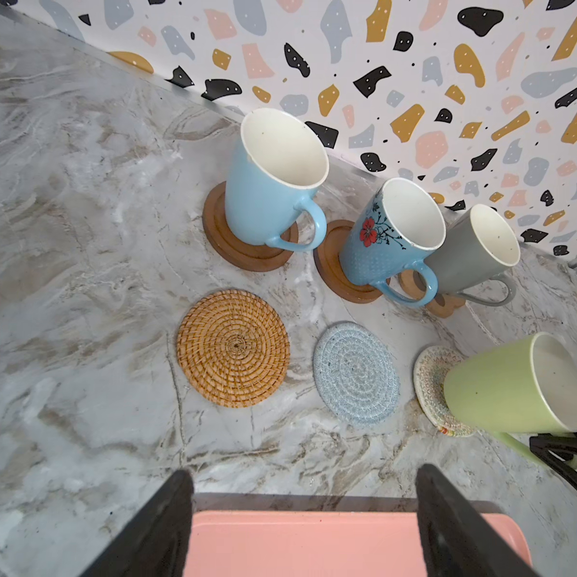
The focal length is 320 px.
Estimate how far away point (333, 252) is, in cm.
40.0
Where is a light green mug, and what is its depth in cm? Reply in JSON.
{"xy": [518, 387], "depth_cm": 28.5}
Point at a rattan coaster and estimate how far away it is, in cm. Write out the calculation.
Position in the image: (233, 339)
Edges: (206, 297), (261, 400)
Size in pixels = sqrt((261 - 206)**2 + (400 - 297)**2) = 117 px
Real size ~ 10.5 cm
Depth = focal length * real size / size in pixels = 320 * 10.5 / 117 = 28.7 cm
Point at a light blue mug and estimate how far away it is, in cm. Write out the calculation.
Position in the image: (294, 151)
Edges: (228, 178), (323, 181)
Size in pixels = sqrt((323 - 228)**2 + (181 - 178)**2) = 95 px
Real size ~ 8.5 cm
Depth = focal length * real size / size in pixels = 320 * 8.5 / 95 = 28.6 cm
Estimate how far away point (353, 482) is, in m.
0.31
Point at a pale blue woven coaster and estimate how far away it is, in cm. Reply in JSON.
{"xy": [352, 361], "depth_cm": 35.3}
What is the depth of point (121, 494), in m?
0.23
